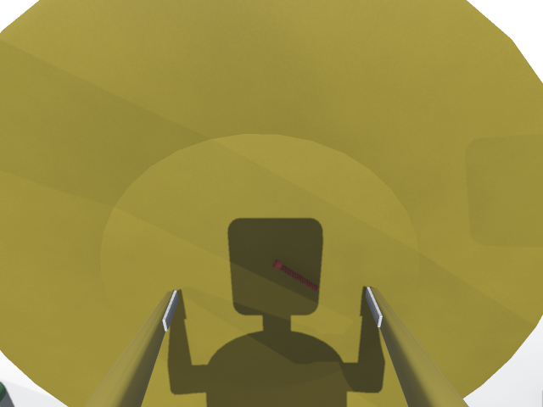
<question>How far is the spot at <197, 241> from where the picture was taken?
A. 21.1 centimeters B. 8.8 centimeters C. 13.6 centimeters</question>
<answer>C</answer>
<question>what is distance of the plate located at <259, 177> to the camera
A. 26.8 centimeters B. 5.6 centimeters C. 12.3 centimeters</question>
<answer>C</answer>
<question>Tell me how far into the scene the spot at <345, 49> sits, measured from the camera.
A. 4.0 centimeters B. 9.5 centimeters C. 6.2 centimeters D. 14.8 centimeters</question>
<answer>B</answer>
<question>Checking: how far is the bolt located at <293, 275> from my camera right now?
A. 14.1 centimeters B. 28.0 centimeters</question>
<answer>A</answer>
